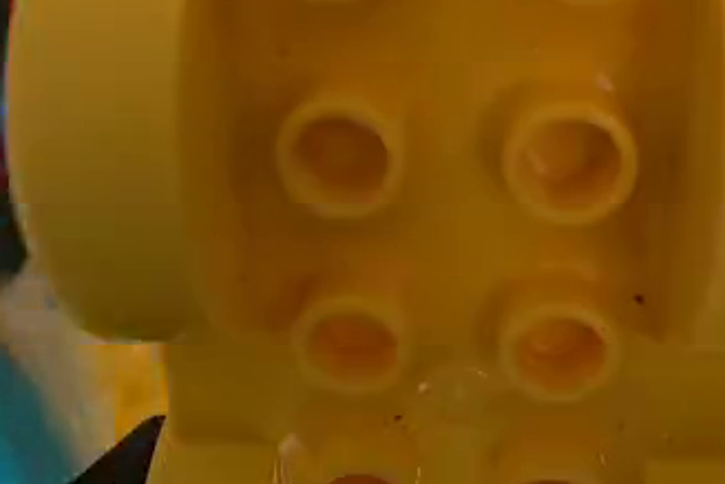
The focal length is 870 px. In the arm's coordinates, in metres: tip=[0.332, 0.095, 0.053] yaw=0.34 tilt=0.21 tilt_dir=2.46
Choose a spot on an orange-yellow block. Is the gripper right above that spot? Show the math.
Orange-yellow block: at (494, 111)
Where the gripper would land: (501, 203)
Offset right in the image ≈ 0.005 m
Offset up in the image ≈ 0.043 m
Image right, in the arm's axes = (cos(yaw), sin(yaw)) = (cos(0.34), sin(0.34)) = (0.943, 0.333)
Image up, in the arm's axes = (-sin(yaw), cos(yaw)) = (-0.333, 0.943)
Move = offset right × image right + offset up × image up = 0.005 × (0.943, 0.333) + 0.043 × (-0.333, 0.943) = (-0.010, 0.042) m
Target = tip + move = (0.332, 0.095) + (-0.010, 0.042) = (0.322, 0.137) m
Length of the move = √((-0.010)² + 0.042²) = 0.043 m
Lined up (within 0.02 m)? 0.043 ≥ 0.02, so no
